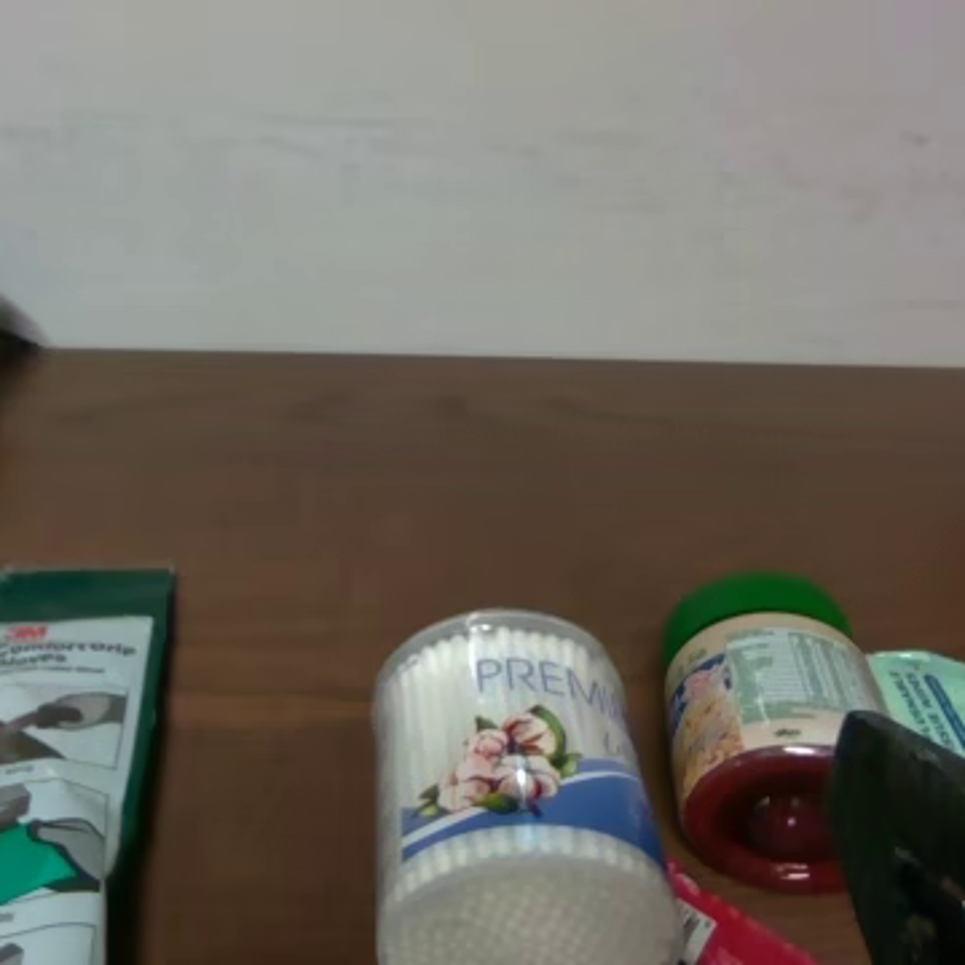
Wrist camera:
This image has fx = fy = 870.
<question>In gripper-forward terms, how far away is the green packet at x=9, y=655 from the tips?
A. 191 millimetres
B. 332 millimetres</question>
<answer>A. 191 millimetres</answer>
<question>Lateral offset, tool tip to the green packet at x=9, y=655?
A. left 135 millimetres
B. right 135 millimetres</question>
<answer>A. left 135 millimetres</answer>
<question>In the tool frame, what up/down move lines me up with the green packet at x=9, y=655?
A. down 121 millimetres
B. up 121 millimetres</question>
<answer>A. down 121 millimetres</answer>
